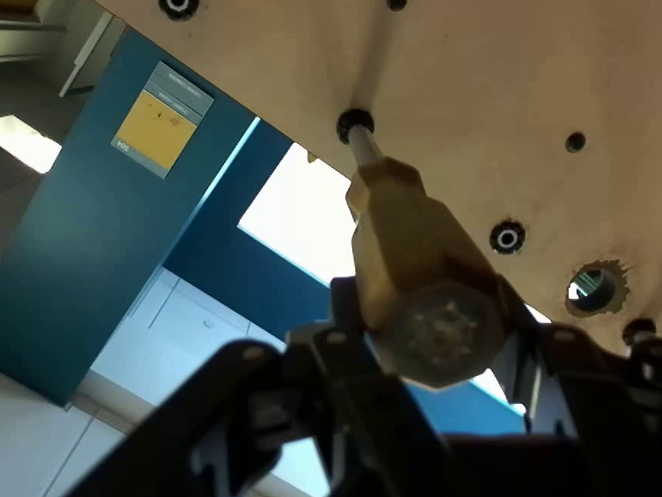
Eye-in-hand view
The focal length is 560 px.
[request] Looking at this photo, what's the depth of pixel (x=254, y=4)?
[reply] About 0.364 m.
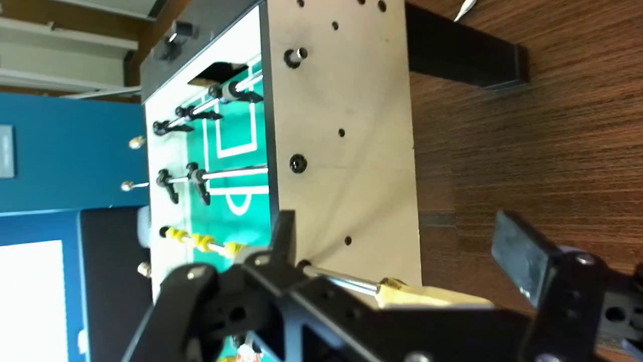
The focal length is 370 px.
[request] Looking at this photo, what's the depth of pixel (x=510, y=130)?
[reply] About 1.032 m.
